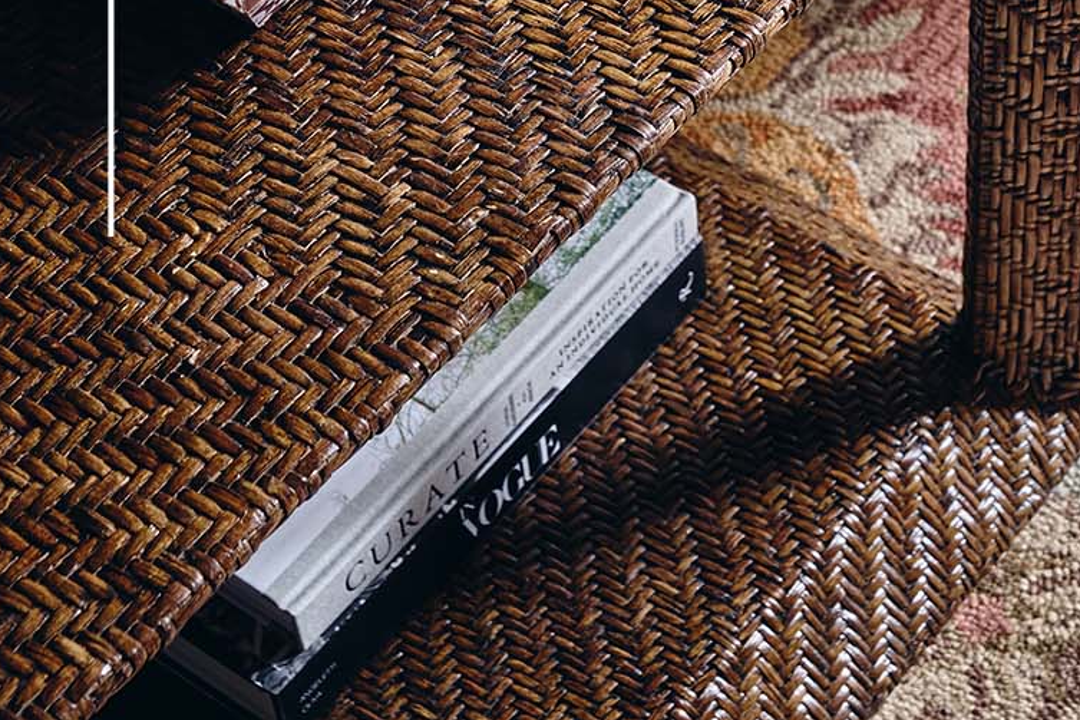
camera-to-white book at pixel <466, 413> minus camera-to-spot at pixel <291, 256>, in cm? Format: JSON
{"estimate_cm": 26}
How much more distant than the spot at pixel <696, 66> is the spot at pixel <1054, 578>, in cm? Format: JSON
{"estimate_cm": 35}
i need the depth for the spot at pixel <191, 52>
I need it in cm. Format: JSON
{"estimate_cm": 125}
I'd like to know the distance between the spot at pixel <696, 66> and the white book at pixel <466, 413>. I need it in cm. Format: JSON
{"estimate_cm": 29}
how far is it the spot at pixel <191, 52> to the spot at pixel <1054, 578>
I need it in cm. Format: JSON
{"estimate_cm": 55}
